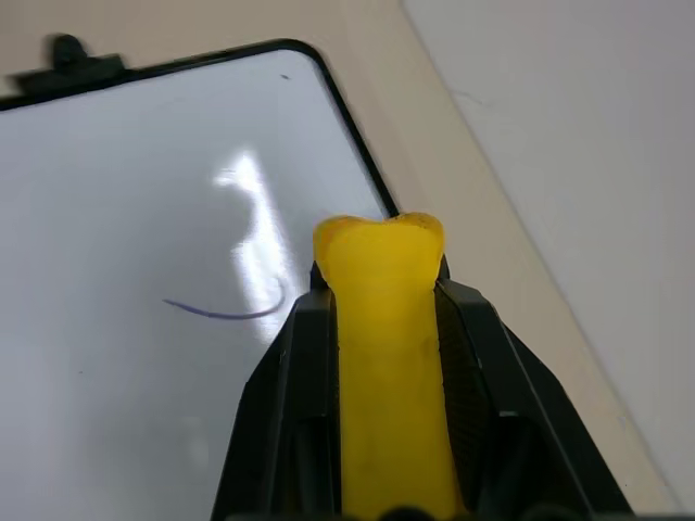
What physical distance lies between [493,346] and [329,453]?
32mm

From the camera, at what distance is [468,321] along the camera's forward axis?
0.076 metres

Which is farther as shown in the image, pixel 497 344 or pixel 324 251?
pixel 324 251

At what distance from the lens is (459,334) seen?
0.243 feet

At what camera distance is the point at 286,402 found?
6.4 centimetres

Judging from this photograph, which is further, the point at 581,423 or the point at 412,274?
the point at 412,274

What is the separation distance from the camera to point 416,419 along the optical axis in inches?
3.05

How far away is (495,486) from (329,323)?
38 millimetres

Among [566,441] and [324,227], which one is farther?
[324,227]

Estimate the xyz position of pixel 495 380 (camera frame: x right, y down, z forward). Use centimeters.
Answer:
(2.3, 1.8, 6.5)

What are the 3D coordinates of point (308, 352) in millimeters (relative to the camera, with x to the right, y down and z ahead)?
(-6, 15, 72)

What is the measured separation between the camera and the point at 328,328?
0.248ft

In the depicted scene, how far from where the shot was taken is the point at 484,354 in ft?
0.228

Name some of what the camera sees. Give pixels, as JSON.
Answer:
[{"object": "curved stroke", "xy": [231, 317]}]

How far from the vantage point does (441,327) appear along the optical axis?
0.085 m

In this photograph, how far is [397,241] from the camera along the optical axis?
0.098m

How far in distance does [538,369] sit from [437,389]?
0.019m

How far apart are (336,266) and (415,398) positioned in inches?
1.32
